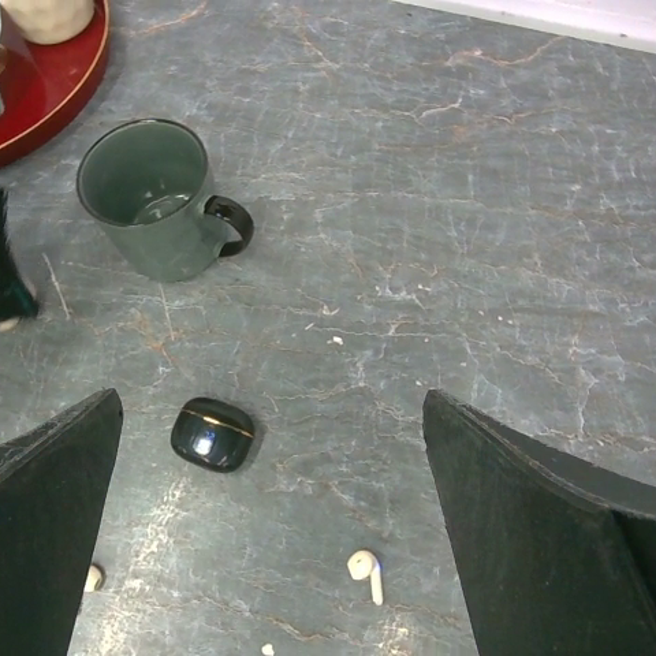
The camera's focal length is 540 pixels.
- fingertips → the dark green ceramic mug: 30.6 centimeters.
- fingertips to the white earbud at (364, 566): 21.7 centimeters.
